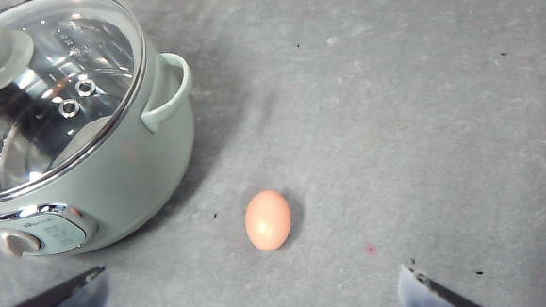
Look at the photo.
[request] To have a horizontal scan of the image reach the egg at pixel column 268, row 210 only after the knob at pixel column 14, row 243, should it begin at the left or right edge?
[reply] left
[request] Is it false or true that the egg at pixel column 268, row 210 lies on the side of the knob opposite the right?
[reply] false
